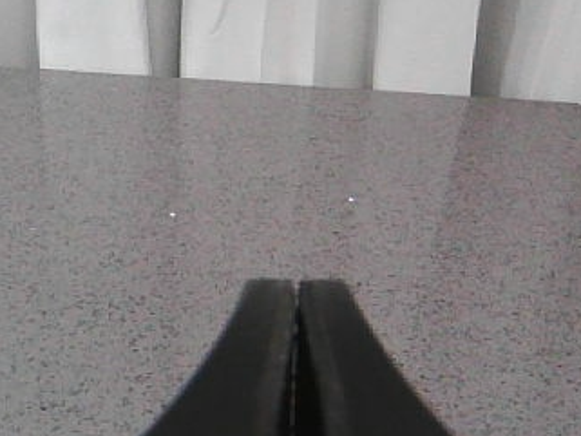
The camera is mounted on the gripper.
Comparing the point at <145, 172> with the point at <518, 80>, the object at greater depth is the point at <518, 80>.
Seen from the camera, the point at <263, 312> lies at a depth of 0.103 metres.
From the viewpoint of this photo, the point at <6, 156> is 0.686 metres away.
The point at <339, 292> has a depth from the camera of 0.108 metres.
In camera coordinates, the point at <219, 420> has a depth of 0.081 metres.
Along the camera's viewing axis, the point at <571, 44> is 0.789 metres out.
